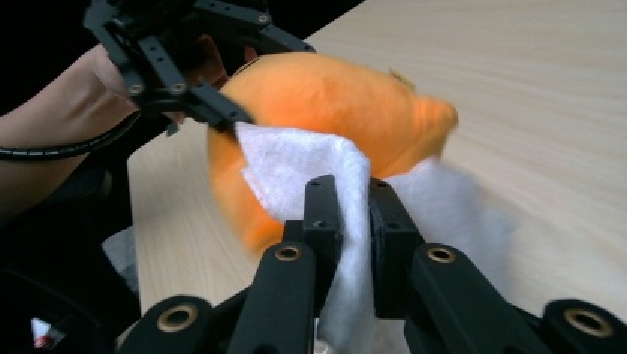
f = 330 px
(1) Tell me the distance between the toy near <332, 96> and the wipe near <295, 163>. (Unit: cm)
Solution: 4.6 centimeters
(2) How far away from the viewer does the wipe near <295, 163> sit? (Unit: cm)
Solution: 11.7 centimeters
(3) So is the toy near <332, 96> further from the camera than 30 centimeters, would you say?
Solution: nope
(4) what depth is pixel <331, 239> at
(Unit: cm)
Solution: 7.4 centimeters
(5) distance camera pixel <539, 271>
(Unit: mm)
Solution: 167 millimeters
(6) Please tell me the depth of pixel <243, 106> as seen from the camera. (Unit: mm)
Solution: 160 millimeters
